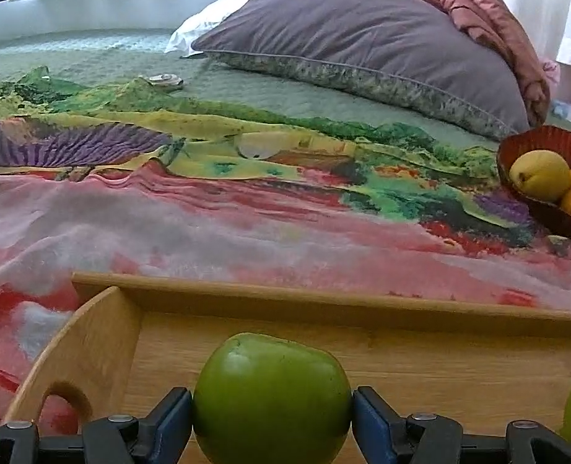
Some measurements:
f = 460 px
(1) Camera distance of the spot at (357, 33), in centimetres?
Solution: about 80.8 centimetres
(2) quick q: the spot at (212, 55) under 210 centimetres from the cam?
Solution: yes
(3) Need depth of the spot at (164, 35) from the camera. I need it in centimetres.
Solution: about 125.5 centimetres
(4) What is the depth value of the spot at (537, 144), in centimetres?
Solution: about 54.5 centimetres
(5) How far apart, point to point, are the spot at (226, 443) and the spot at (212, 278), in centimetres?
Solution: about 16.9 centimetres
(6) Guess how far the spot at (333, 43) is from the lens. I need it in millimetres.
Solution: about 813 millimetres
